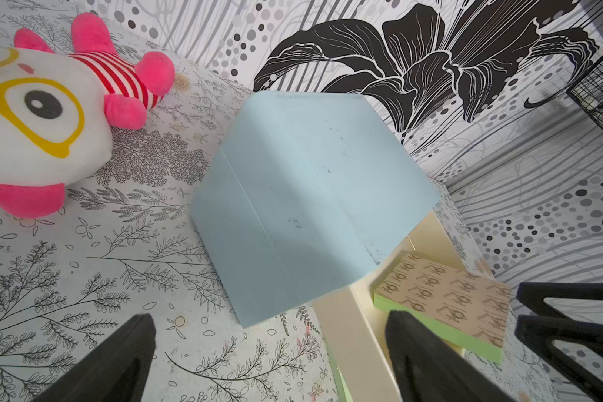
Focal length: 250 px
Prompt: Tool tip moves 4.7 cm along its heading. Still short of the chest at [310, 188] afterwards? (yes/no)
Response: Yes.

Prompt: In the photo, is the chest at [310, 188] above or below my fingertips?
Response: Above.

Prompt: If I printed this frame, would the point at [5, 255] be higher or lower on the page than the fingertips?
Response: Higher.

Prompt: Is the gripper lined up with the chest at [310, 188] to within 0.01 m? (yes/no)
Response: No.

